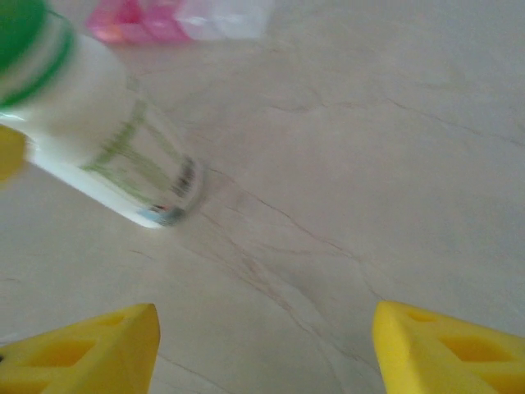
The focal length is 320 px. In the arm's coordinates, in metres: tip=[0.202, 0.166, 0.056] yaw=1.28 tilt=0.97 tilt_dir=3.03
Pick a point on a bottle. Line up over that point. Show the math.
Bottle: pixel (90, 123)
Where the gripper would land: (292, 334)
Gap right in the picture ≈ -0.050 m
Gap up in the picture ≈ 0.058 m
Picture right, in the arm's axes = (cos(yaw), sin(yaw)) = (cos(1.28), sin(1.28)) = (0.287, 0.958)
Picture up, in the arm's axes = (-sin(yaw), cos(yaw)) = (-0.958, 0.287)
Move = gap right × picture right + gap up × picture up = -0.050 × (0.287, 0.958) + 0.058 × (-0.958, 0.287) = (-0.070, -0.031) m
Goal = tip + move = (0.202, 0.166) + (-0.070, -0.031) = (0.132, 0.135) m
Distance to move = √((-0.070)² + (-0.031)²) = 0.077 m
Lined up before the move (within 0.02 m)? 0.077 ≥ 0.02, so no
